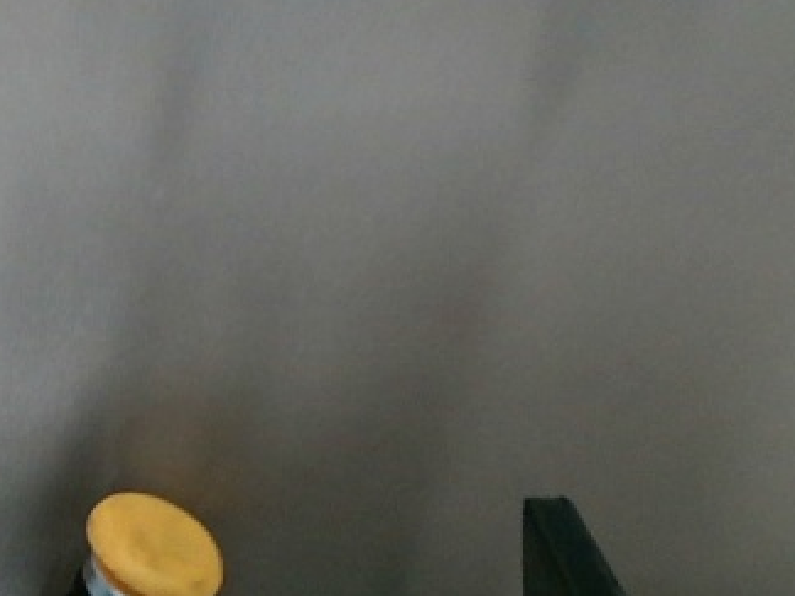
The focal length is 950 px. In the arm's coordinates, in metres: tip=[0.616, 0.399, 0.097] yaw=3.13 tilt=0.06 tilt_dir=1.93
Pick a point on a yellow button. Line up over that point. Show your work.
Yellow button: pixel (158, 555)
Where the gripper would land: (255, 334)
Error right in the image: about -0.025 m
Error up in the image: about -0.049 m
Image right, in the arm's axes = (cos(yaw), sin(yaw)) = (cos(3.13), sin(3.13)) = (-1.000, 0.012)
Image up, in the arm's axes = (-sin(yaw), cos(yaw)) = (-0.012, -1.000)
Move = error right * image right + error up * image up = -0.025 * (-1.000, 0.012) + (-0.049) * (-0.012, -1.000) = (0.026, 0.049) m
Target = tip + move = (0.616, 0.399) + (0.026, 0.049) = (0.642, 0.448) m
Distance to move = sqrt(0.026^2 + 0.049^2) = 0.055 m
Already lined up (within 0.02 m)? 0.055 >= 0.02, so no
